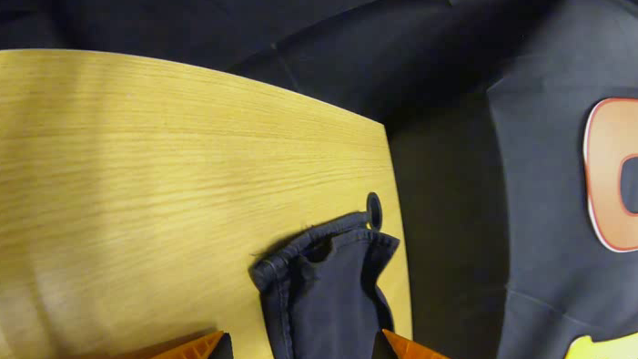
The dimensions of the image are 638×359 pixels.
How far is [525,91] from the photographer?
34.3 cm

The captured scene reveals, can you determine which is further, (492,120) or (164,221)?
(492,120)

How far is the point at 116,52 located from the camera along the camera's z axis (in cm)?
45.3

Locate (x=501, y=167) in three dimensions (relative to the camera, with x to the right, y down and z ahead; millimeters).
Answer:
(262, -30, 364)

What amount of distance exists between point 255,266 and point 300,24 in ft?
1.665

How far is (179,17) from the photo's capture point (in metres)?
0.440

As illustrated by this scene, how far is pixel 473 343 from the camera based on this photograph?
40.2cm

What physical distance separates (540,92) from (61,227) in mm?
540

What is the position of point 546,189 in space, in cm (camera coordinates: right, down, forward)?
(32.8, 0.2, 32.8)

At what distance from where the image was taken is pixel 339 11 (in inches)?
18.04

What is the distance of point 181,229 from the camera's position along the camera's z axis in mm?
140

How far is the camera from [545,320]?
0.331 metres

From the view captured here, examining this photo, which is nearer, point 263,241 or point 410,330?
point 263,241

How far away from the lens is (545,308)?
13.09 inches

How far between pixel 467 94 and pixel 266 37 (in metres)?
0.385

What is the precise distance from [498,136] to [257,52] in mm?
474

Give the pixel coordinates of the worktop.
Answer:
(96, 190)

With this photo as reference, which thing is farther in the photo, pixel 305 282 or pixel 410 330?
pixel 410 330
